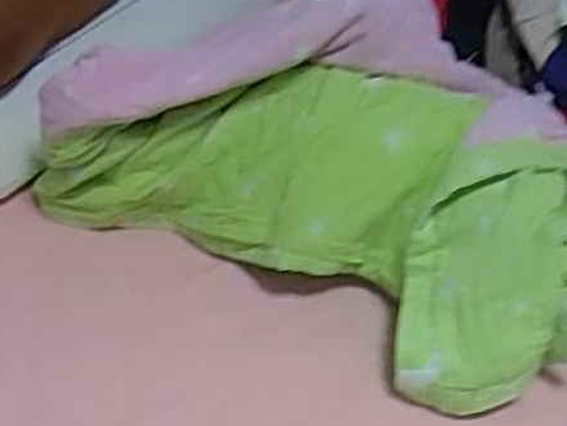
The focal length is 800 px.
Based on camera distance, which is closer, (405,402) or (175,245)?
(405,402)

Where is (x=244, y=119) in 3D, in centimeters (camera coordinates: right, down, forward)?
(-4.8, -10.9, 95.9)

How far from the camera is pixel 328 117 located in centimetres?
94.3

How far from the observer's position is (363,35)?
3.159 ft

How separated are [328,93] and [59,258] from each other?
0.393 meters

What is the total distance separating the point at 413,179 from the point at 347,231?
0.093 metres

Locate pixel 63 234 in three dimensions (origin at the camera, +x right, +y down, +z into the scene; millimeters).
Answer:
(-292, 27, 1034)

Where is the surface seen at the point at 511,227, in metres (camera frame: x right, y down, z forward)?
(0.230, 0.017, 0.854)

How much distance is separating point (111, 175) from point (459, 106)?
408mm

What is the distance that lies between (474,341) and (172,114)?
42.1cm

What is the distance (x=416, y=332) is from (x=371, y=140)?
0.231m

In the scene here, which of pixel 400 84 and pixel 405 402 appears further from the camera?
pixel 400 84

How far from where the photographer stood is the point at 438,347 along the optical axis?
828 mm

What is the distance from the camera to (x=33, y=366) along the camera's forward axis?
0.894 metres

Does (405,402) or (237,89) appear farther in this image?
(237,89)

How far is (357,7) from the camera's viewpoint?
94.7 centimetres

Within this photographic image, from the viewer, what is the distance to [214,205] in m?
0.974

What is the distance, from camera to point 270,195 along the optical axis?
942 mm

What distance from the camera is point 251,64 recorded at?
94.6 centimetres

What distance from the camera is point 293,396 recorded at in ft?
2.821
